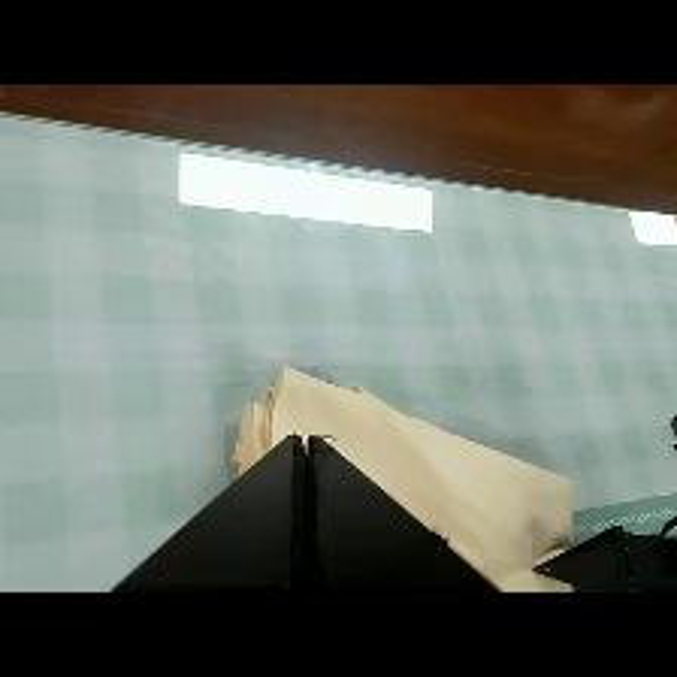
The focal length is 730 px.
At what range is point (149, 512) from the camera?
513 mm

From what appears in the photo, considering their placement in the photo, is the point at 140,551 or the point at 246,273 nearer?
the point at 140,551

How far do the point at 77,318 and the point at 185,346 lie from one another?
8.5 centimetres

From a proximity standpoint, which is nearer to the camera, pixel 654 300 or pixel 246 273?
pixel 246 273

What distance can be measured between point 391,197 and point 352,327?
17.0 cm

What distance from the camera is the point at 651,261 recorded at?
3.091 feet

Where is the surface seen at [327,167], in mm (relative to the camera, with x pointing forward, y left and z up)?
(725, -13, 182)

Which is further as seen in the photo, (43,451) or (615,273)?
(615,273)

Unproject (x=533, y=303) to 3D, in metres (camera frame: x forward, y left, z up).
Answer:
(0.798, -0.240, 0.051)

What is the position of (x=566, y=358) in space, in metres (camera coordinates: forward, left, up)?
(0.791, -0.274, -0.009)

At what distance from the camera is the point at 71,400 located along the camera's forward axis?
51.5 centimetres

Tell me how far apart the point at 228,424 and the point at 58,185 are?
0.232 metres

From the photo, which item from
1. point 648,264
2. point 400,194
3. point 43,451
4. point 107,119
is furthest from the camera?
point 648,264

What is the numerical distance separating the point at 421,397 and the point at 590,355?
0.256 m

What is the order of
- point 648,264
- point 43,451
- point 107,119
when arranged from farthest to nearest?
point 648,264 > point 107,119 > point 43,451

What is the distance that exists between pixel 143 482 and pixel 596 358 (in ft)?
1.765

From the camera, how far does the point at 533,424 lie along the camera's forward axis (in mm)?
730

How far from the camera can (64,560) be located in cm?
47.5

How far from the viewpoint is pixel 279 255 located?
0.654 metres

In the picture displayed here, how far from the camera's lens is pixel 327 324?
651 millimetres

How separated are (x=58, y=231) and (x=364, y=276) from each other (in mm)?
280

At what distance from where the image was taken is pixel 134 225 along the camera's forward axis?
59.4 centimetres

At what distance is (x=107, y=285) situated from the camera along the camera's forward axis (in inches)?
22.11
